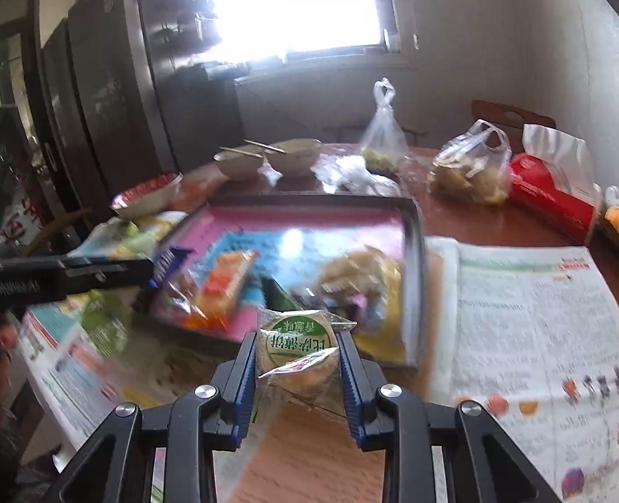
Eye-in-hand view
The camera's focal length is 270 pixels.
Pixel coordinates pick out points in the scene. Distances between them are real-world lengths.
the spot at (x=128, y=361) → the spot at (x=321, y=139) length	130.7 cm
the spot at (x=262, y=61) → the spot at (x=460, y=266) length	137.6 cm
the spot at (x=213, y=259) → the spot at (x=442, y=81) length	127.1 cm
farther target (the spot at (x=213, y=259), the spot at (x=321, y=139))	The spot at (x=321, y=139)
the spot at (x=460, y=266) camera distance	26.0 cm
